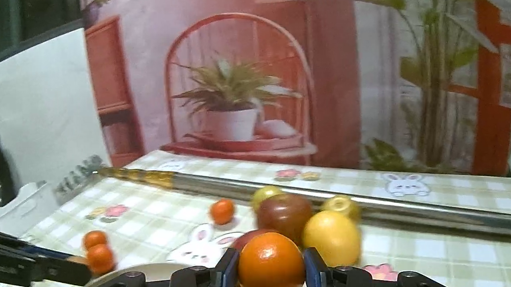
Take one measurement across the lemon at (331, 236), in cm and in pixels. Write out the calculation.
True span: about 6.3 cm
Edges: (310, 218), (358, 258)
Span in the image = sqrt((358 - 310)^2 + (258 - 218)^2) = 62 px
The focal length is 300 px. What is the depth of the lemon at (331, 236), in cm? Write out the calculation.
Depth = focal length * true span / span in the image = 300 * 6.3 / 62 = 30.5 cm
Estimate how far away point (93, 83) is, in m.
0.841
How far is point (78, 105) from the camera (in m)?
1.176
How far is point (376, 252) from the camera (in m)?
0.311
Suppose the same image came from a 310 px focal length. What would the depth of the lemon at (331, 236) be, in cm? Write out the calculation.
Depth = focal length * true span / span in the image = 310 * 6.3 / 62 = 31.5 cm
